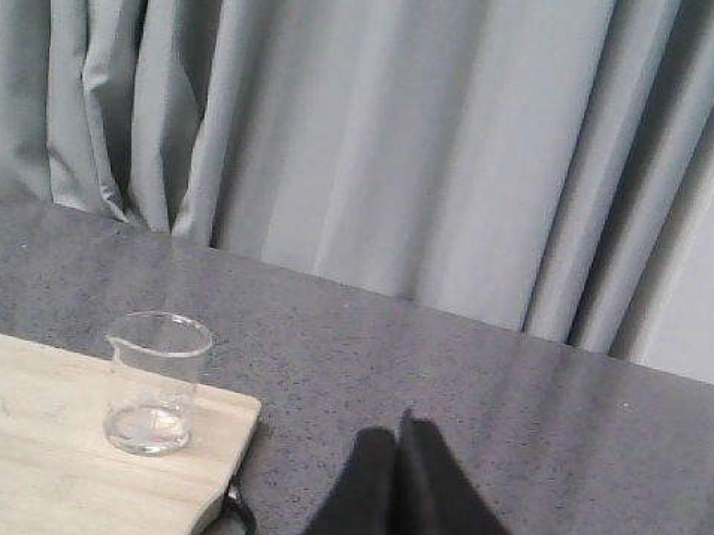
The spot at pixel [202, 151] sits 75.2 centimeters from the camera.
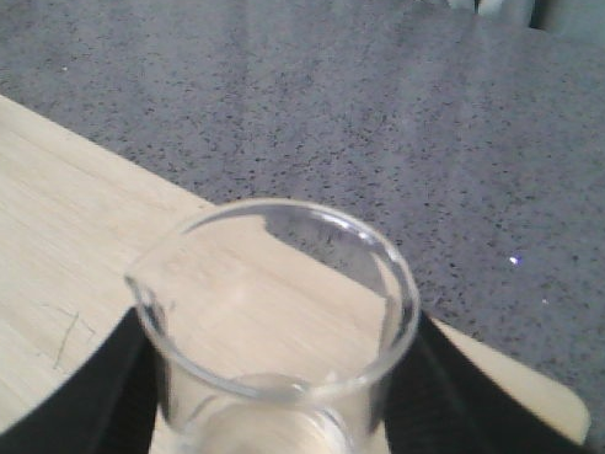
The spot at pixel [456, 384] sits 8.6 centimeters from the camera.
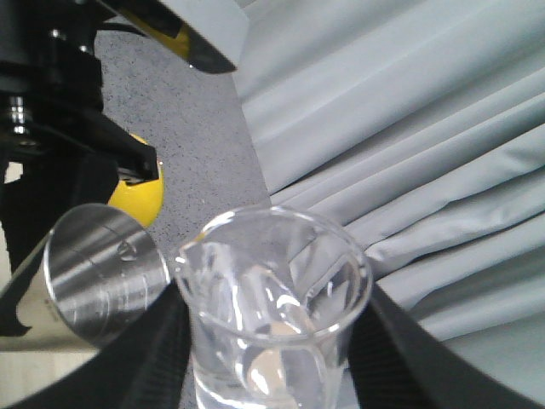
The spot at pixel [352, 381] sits 7.9 centimeters from the camera.
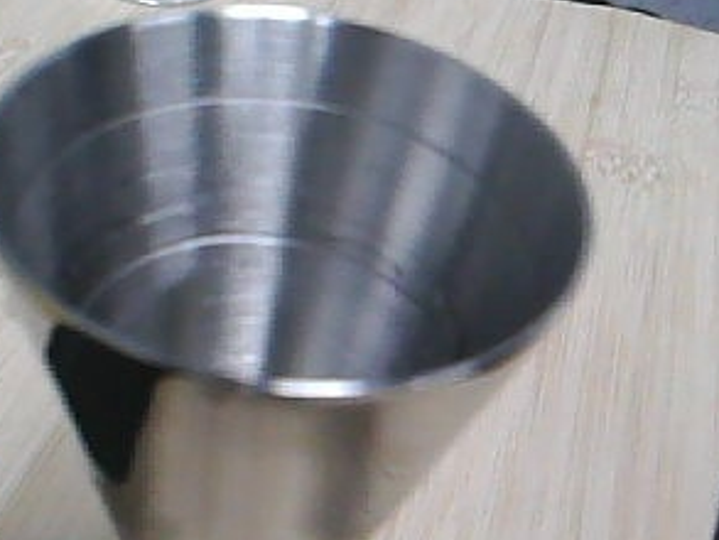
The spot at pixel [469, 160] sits 10.8 centimeters from the camera.
